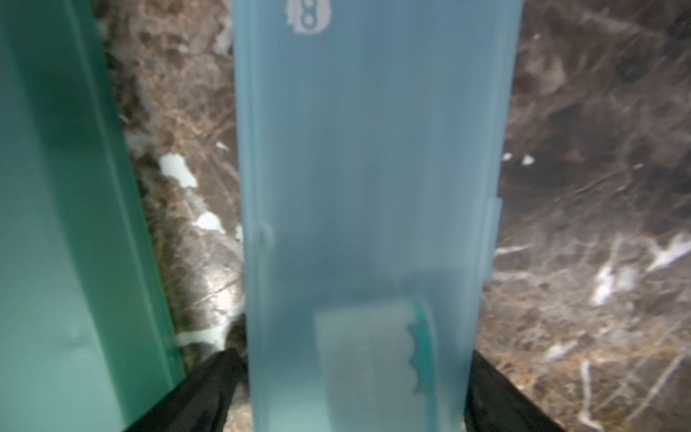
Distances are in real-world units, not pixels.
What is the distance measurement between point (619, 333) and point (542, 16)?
0.119 metres

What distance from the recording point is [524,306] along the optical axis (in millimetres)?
96

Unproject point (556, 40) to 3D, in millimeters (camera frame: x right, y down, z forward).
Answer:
(70, -55, 79)

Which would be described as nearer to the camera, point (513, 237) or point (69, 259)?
point (69, 259)

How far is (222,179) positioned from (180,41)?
0.134 feet

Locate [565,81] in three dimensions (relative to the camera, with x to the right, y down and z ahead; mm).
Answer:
(75, -43, 81)

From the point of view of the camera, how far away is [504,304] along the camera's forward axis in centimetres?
9.6

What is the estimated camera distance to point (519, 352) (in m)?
0.101

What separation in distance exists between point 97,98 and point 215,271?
0.061 m

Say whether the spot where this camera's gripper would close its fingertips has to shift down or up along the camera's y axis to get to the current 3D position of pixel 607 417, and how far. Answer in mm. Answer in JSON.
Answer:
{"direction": "down", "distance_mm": 33}

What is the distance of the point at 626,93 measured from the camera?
82mm

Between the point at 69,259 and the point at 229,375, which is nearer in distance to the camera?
the point at 69,259

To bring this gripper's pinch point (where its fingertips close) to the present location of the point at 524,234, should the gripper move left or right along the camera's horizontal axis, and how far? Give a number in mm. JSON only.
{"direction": "right", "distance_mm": 68}

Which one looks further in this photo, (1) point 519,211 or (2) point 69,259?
(1) point 519,211

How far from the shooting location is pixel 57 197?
61 mm

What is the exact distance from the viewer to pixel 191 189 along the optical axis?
0.275 ft

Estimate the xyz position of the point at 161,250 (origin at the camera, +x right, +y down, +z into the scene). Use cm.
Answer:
(-6.6, 1.0, 8.8)

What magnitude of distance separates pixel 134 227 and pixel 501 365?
14.9cm

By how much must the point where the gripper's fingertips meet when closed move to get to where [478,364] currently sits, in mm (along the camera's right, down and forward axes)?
(46, -5, -14)

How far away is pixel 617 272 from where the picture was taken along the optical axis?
9.5 cm

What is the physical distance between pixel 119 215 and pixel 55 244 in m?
0.017

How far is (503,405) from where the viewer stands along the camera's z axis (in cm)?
6.6

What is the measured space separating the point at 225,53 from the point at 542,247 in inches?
5.06

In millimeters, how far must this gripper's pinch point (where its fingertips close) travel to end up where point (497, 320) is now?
63

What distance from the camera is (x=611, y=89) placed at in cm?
8.2
